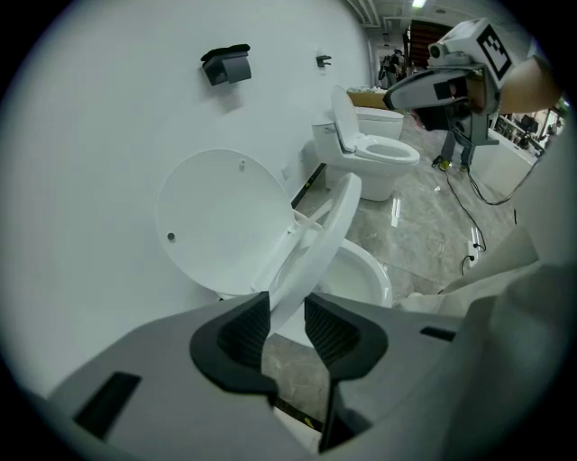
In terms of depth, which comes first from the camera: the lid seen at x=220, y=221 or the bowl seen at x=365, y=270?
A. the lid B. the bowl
A. the lid
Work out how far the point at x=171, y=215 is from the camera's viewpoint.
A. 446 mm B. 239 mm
B. 239 mm
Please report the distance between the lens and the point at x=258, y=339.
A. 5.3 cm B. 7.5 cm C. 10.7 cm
B. 7.5 cm
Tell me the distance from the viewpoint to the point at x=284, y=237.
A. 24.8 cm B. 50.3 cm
B. 50.3 cm
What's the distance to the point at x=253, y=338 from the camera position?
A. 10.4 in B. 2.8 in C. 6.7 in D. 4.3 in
B. 2.8 in
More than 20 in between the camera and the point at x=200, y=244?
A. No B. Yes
A. No
